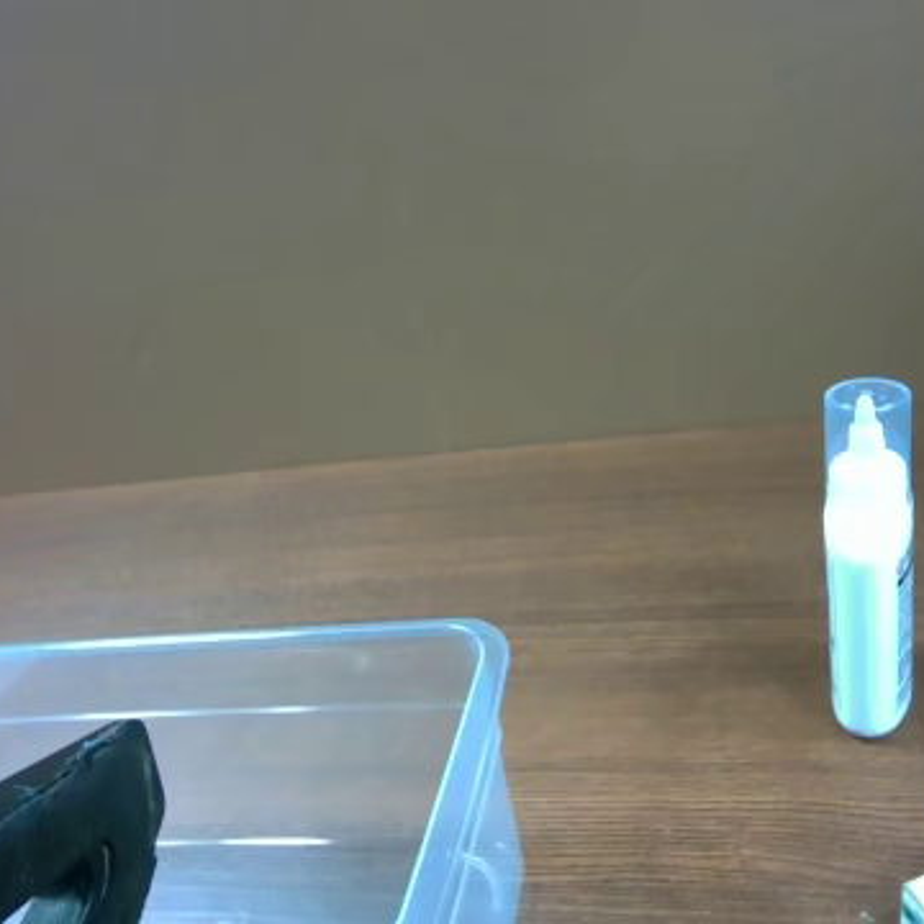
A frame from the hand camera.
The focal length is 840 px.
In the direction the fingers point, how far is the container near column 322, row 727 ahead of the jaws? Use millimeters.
164mm
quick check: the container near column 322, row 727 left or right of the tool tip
left
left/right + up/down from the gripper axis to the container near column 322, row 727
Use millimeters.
left: 96mm; down: 145mm
